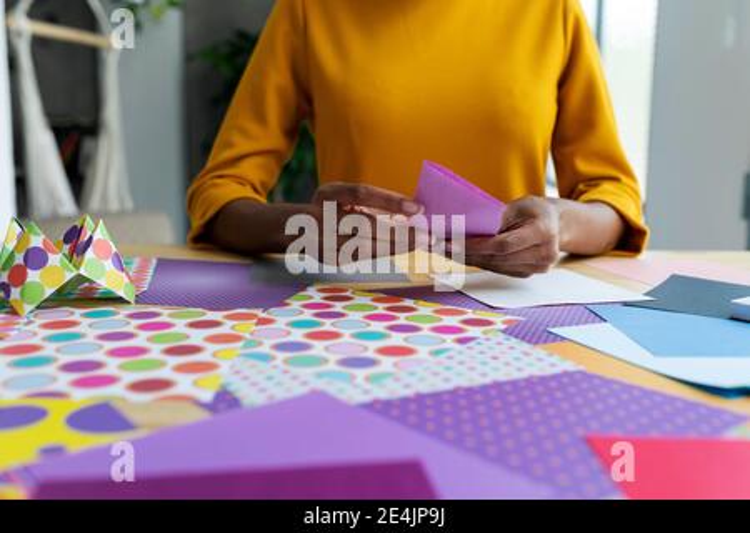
- bigger one among the white paper sheet @ [539, 290] and the polka dot patterned paper @ [554, 425]: polka dot patterned paper
- closer to viewer the polka dot patterned paper @ [554, 425] vs the pink polka dot paper @ [364, 333]: polka dot patterned paper
